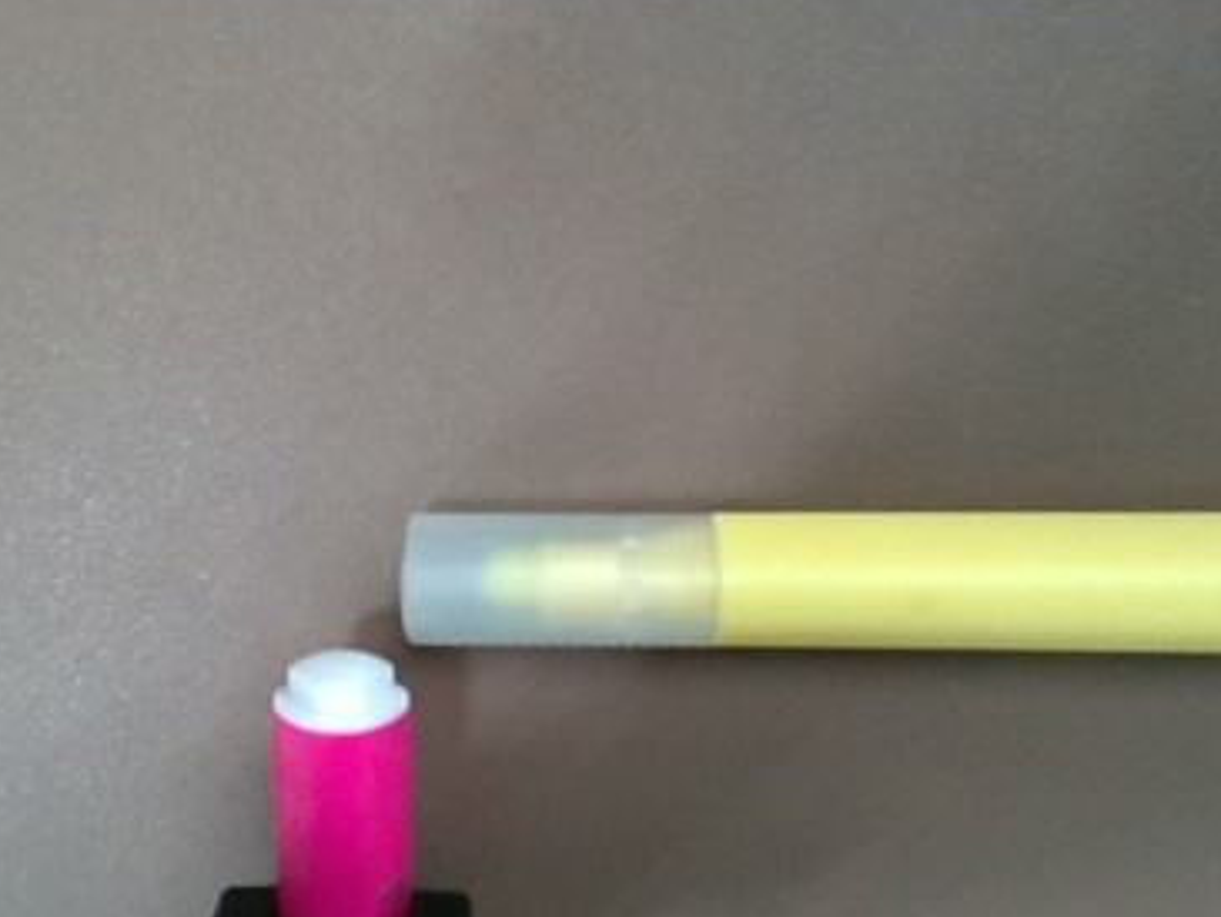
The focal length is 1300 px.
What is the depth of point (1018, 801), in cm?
15.8
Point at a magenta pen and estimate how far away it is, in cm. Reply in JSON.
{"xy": [342, 731], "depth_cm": 14.0}
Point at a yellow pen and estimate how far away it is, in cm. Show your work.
Location: (1115, 580)
Opposite edges: (950, 513), (950, 647)
Span in pixels = 647 - 513 = 134 px
True span ≈ 1.5 cm
Distance = focal length × true span / span in pixels = 1300 × 1.5 / 134 = 14.6 cm
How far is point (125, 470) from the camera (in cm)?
16.2
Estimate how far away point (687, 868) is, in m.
0.16
